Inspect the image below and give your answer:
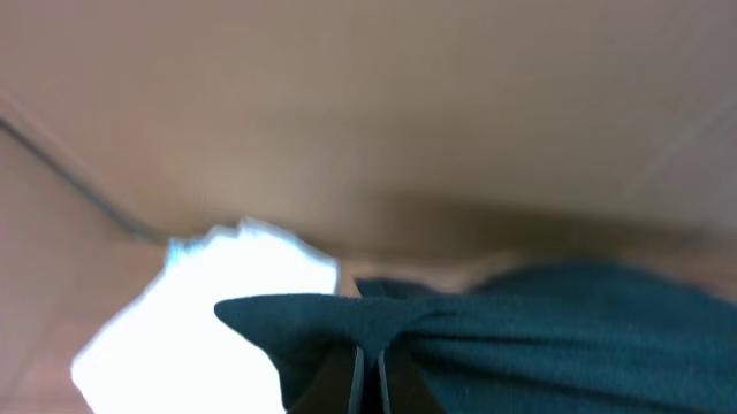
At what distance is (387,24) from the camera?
0.28 m

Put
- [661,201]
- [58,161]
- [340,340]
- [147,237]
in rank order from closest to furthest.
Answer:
1. [340,340]
2. [661,201]
3. [58,161]
4. [147,237]

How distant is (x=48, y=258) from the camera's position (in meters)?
0.58

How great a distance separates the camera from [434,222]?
53.4 centimetres

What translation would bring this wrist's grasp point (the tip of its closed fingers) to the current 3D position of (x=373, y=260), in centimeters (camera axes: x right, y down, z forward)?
(0.8, 5.5, 53.7)

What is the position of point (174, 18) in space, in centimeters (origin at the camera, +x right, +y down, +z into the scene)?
(-15.2, -14.7, 28.9)

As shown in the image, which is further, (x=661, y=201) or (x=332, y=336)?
(x=661, y=201)

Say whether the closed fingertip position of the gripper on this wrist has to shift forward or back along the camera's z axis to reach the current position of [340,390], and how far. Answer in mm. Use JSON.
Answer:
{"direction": "back", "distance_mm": 35}

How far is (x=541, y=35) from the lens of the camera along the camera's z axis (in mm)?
267

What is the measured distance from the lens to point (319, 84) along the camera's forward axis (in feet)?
1.10

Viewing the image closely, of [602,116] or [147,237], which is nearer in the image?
[602,116]

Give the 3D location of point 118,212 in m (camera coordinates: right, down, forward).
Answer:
(-0.455, 0.008, 0.670)

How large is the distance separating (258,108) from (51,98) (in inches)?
9.10

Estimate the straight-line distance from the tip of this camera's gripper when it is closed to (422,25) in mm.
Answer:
246

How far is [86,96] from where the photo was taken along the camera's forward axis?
0.39 meters

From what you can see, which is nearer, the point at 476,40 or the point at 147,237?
the point at 476,40

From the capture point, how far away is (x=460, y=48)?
0.29 m

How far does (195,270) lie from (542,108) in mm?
475

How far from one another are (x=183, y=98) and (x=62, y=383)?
46.4cm

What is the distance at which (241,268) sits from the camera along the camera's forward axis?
530 millimetres

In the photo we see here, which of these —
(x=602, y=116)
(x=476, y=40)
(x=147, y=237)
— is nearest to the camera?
(x=476, y=40)

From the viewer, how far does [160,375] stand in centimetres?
45.0

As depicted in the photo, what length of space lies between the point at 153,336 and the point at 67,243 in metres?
0.28

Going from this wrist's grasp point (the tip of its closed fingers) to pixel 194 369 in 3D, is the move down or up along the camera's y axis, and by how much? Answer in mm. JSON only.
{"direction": "down", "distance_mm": 164}

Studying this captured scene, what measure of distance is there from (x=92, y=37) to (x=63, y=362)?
1.598 feet

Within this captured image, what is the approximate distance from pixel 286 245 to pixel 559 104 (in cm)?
40.4

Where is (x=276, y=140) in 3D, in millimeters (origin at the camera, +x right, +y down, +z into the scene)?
(-103, -74, 414)
